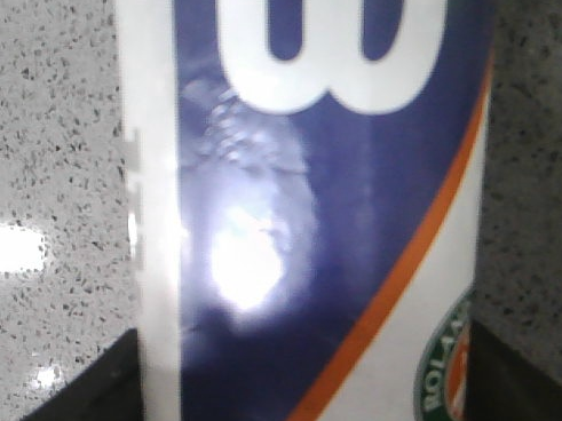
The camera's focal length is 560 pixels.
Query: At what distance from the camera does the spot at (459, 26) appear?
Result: approx. 75 mm
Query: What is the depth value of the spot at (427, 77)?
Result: approx. 75 mm
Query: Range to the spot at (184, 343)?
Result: approx. 87 mm
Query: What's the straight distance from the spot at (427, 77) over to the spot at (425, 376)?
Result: approx. 46 mm
